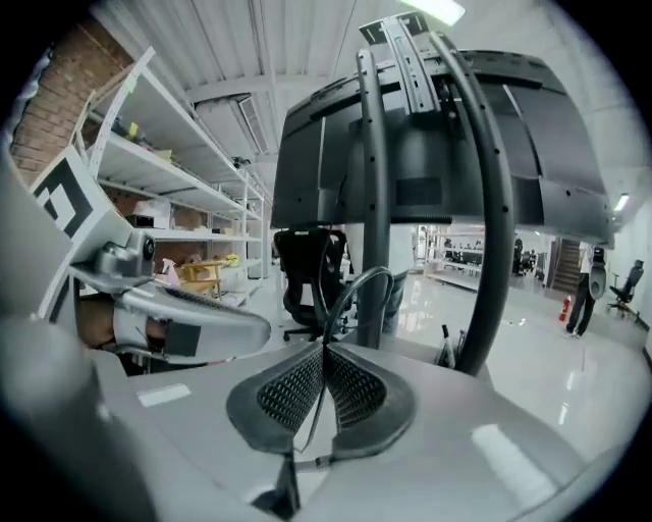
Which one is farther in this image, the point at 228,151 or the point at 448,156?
the point at 228,151

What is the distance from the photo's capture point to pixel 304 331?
4.423 ft

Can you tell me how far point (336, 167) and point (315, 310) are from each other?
0.87 m

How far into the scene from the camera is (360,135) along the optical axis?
34.2 centimetres

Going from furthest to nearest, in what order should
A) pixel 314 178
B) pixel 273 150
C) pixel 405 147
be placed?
pixel 273 150 > pixel 314 178 > pixel 405 147

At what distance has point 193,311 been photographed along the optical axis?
7.0 cm

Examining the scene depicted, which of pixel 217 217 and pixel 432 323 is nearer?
pixel 432 323

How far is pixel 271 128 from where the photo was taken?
6.664 ft

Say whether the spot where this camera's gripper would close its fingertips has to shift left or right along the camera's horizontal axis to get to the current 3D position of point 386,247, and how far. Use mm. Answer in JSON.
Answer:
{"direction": "right", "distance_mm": 114}

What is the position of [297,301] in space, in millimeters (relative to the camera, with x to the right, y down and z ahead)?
(-200, 267, 1084)

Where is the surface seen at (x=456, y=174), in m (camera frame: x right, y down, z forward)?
(0.261, -0.178, 0.229)

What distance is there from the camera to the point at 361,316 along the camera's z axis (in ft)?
0.91

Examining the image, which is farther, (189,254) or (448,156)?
(189,254)

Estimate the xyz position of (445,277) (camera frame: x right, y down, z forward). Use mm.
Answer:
(2930, 336, 3237)

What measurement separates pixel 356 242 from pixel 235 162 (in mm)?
2087

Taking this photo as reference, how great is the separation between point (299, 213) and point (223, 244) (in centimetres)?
260.5

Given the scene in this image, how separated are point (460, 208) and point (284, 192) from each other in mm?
585

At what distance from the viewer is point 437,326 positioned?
151.5cm

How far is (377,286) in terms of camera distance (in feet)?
0.86

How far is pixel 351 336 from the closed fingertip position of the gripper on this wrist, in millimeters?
439

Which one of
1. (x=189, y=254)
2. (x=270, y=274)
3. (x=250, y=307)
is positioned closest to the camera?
(x=189, y=254)

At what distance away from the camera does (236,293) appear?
7.045ft

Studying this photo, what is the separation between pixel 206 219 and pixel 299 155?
89.17 inches

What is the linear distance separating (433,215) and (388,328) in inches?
38.03

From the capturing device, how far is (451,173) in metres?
0.23

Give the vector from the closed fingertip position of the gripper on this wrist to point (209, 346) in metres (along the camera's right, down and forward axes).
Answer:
(-0.061, -0.005, -0.035)

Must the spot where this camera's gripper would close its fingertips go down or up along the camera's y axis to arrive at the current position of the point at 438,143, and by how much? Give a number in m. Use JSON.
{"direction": "up", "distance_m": 0.313}
